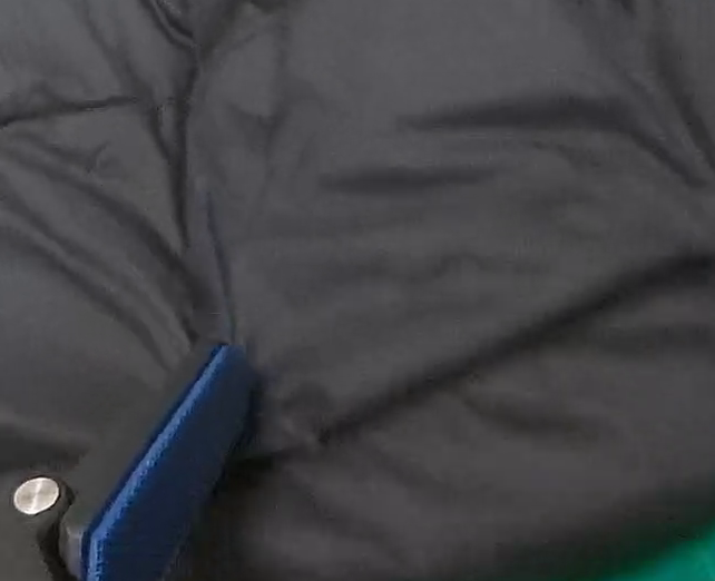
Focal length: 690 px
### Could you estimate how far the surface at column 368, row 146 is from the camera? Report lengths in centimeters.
11.5 centimeters

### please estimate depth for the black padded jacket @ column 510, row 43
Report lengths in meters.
0.109 meters

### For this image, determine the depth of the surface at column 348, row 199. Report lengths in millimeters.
116 millimeters

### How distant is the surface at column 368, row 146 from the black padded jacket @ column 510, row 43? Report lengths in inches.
1.2 inches

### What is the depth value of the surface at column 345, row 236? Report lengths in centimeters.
11.5 centimeters

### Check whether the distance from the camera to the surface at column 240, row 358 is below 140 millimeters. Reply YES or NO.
YES

